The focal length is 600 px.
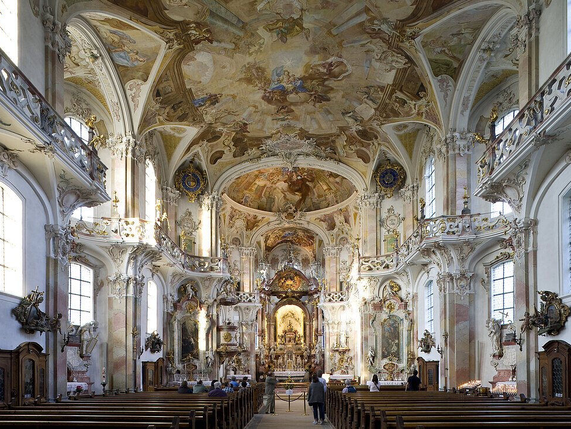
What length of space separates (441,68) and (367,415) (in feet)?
52.7

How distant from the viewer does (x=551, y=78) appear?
1385 centimetres

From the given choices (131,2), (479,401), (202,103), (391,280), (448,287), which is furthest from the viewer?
(391,280)

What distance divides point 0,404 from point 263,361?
3592 cm

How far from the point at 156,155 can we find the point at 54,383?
16189mm

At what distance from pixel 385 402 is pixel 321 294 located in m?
29.8

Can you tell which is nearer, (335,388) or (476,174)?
(476,174)

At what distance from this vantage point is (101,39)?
21.8 m

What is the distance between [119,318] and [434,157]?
15.5m

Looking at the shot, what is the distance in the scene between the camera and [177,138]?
30888mm

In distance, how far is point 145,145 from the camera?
1121 inches

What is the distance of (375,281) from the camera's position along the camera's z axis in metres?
34.0

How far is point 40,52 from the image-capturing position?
16.5m

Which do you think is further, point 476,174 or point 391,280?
point 391,280

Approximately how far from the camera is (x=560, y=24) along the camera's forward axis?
15174 millimetres

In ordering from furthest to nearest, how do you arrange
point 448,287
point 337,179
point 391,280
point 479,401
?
point 337,179 > point 391,280 > point 448,287 > point 479,401

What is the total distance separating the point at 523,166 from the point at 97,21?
14.7 m

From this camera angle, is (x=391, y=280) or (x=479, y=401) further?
(x=391, y=280)

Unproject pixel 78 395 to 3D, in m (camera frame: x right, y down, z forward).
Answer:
(-5.88, 5.12, 16.98)

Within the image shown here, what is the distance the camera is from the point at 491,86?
2384 centimetres

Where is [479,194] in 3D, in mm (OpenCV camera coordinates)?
(5937, -608, 18446)

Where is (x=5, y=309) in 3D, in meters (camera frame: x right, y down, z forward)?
(-6.63, 2.26, 14.17)

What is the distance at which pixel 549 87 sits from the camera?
46.3 ft
